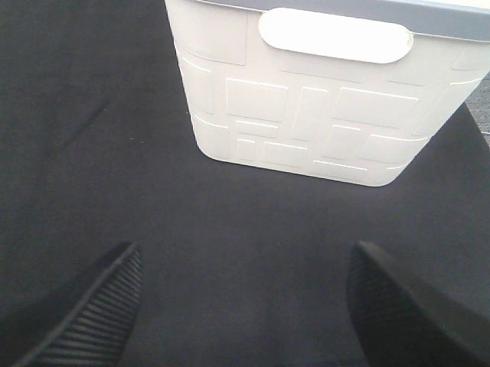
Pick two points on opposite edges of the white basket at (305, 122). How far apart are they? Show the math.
Physical size ≈ 21.0 cm
Edge pixels: (185, 93), (471, 93)
Size in pixels = 471 - 185 = 286 px
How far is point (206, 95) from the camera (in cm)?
30.6
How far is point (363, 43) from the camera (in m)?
0.232
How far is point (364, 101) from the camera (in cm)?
28.0
